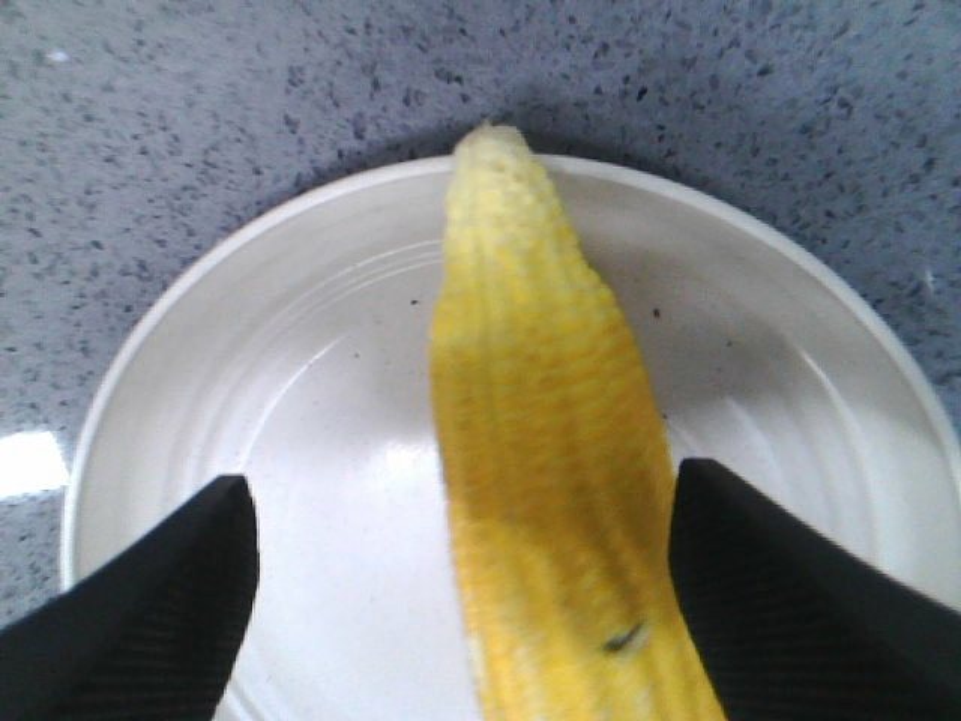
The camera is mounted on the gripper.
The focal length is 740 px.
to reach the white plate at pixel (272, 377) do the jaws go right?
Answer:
No.
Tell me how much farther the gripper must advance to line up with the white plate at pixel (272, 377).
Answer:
58 mm.
